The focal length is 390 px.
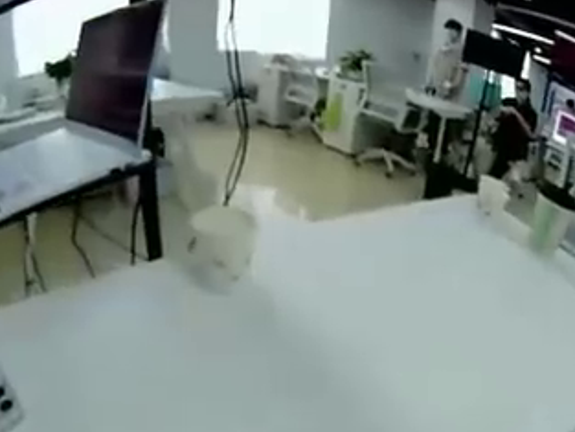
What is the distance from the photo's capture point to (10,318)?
361 mm

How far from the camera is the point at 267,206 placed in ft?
8.56

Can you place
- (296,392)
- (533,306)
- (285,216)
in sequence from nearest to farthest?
(296,392), (533,306), (285,216)

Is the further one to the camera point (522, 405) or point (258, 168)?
point (258, 168)

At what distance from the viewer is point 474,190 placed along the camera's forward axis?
353.2 centimetres

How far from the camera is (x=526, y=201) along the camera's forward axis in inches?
145.90

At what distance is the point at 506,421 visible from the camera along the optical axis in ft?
1.03

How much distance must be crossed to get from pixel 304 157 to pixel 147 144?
3112 millimetres

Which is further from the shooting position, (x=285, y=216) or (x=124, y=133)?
(x=285, y=216)

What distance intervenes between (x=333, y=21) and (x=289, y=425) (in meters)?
5.60

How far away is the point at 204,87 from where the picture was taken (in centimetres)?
454.4

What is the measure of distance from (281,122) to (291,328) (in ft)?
14.09

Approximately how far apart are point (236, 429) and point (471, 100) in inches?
157.75

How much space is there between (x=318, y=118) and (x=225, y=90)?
1.29m

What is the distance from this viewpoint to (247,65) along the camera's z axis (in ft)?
15.48

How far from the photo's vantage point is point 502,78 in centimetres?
321.7

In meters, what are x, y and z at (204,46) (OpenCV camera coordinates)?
(-0.908, -2.103, 4.353)

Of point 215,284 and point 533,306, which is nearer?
point 215,284

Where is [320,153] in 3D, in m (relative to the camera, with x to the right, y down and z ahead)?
(0.334, -0.635, 3.881)

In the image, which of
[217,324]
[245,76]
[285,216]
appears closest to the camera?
[217,324]

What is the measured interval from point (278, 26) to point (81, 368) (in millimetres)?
5174

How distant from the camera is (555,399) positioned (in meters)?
0.35

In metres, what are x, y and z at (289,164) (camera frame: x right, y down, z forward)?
(0.022, -0.462, 3.465)
